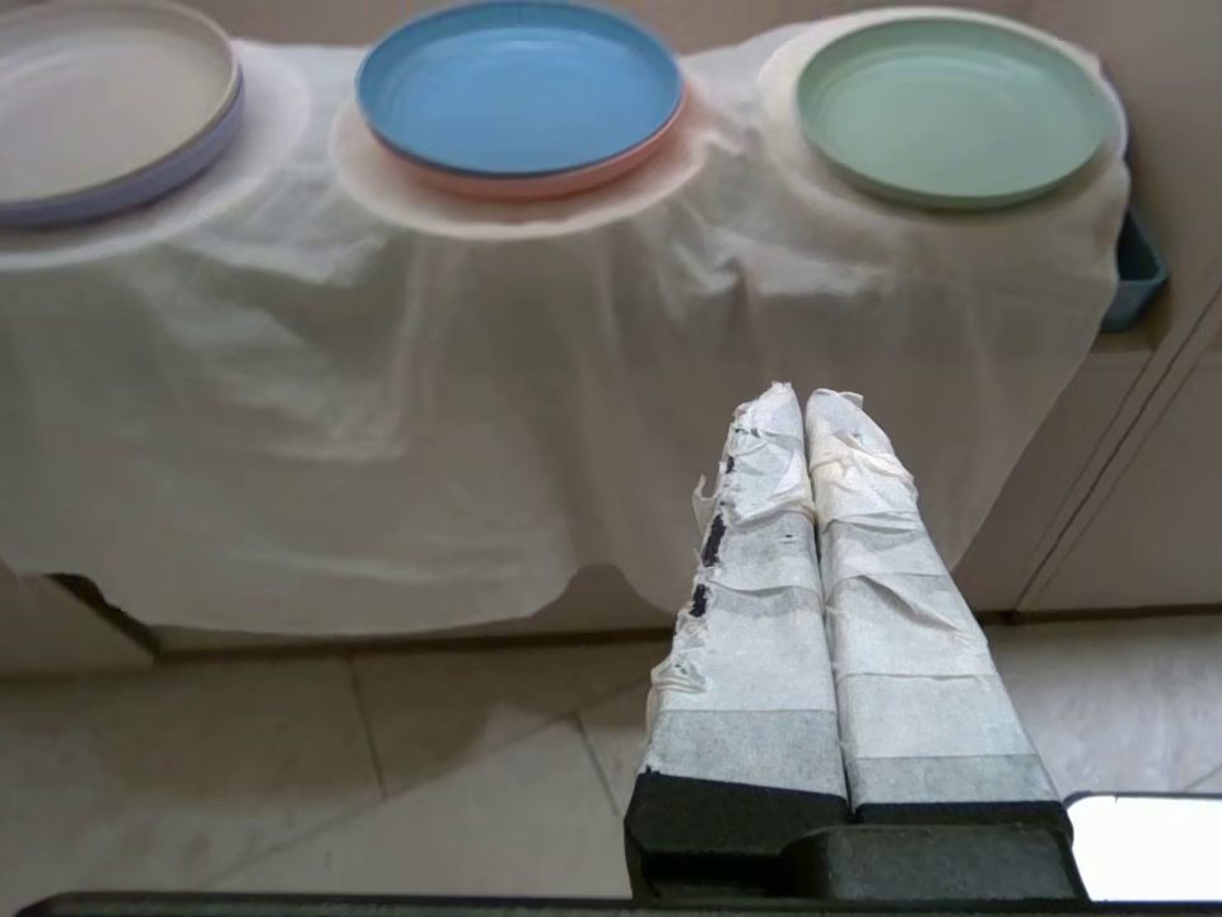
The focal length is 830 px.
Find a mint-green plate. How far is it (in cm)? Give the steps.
Location: (954, 107)
Edges: (797, 97), (1117, 133)
Size in pixels = √((1117 − 797)² + (133 − 97)²) = 322 px
True size ≈ 20.6 cm
Depth = focal length × true size / size in pixels = 830 × 20.6 / 322 = 53.1 cm
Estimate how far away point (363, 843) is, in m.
0.714
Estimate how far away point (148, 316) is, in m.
0.452
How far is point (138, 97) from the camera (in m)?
0.518
